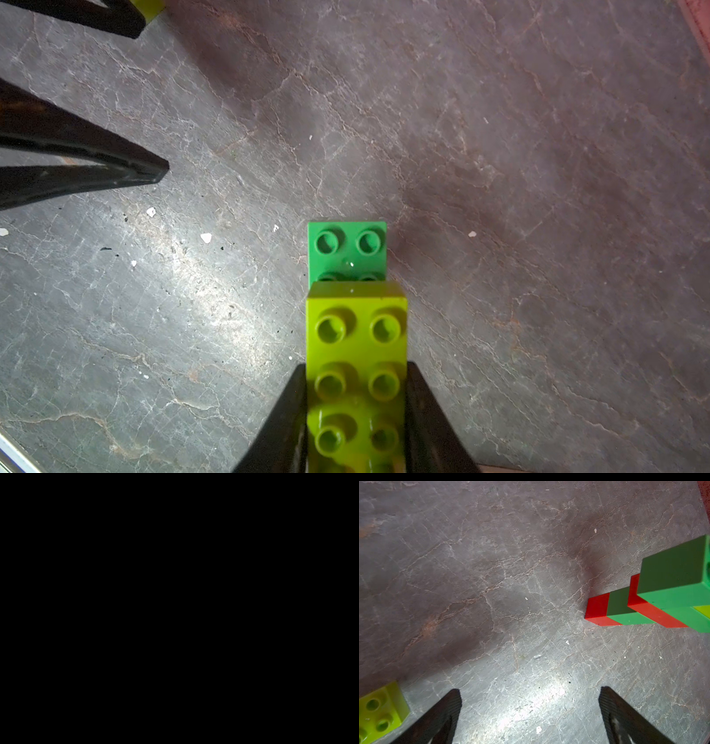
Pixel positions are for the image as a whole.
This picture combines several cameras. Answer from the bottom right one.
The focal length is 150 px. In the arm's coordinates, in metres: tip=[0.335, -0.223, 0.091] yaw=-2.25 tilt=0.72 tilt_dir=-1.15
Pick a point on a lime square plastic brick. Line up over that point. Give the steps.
Lime square plastic brick: at (370, 713)
Where the gripper would land: (504, 670)
Offset right in the picture ≈ -0.104 m
Offset up in the picture ≈ -0.017 m
Picture right, in the arm's axes = (cos(yaw), sin(yaw)) = (cos(-2.25), sin(-2.25)) = (-0.628, -0.778)
Picture up, in the arm's axes = (-sin(yaw), cos(yaw)) = (0.778, -0.628)
Move = offset right × picture right + offset up × picture up = -0.104 × (-0.628, -0.778) + (-0.017) × (0.778, -0.628) = (0.052, 0.092) m
Goal = tip + move = (0.335, -0.223) + (0.052, 0.092) = (0.387, -0.131) m
Length of the move = √(0.052² + 0.092²) = 0.106 m
Lined up before the move (within 0.02 m)? 0.106 ≥ 0.02, so no
